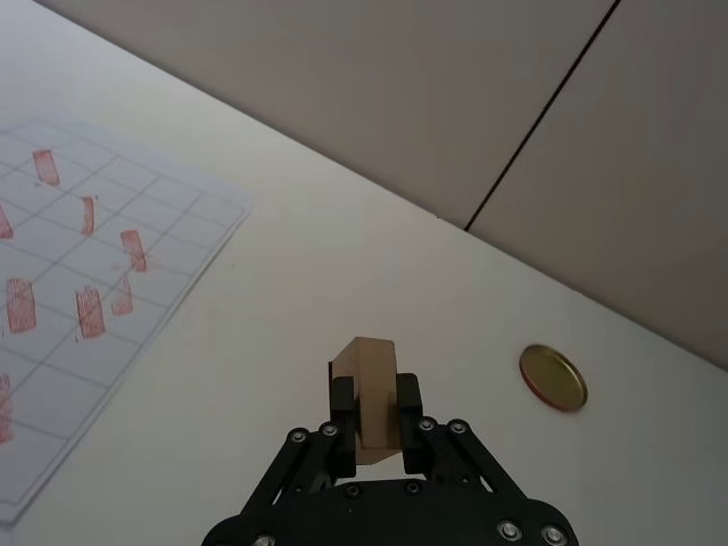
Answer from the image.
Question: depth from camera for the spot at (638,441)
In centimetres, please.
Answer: 37.2

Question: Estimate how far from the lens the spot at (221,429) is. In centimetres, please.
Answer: 25.6

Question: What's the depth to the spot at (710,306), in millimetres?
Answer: 471

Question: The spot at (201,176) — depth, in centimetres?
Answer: 39.7

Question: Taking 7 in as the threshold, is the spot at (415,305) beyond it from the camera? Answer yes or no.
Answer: yes

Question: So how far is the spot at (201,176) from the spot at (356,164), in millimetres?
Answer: 177

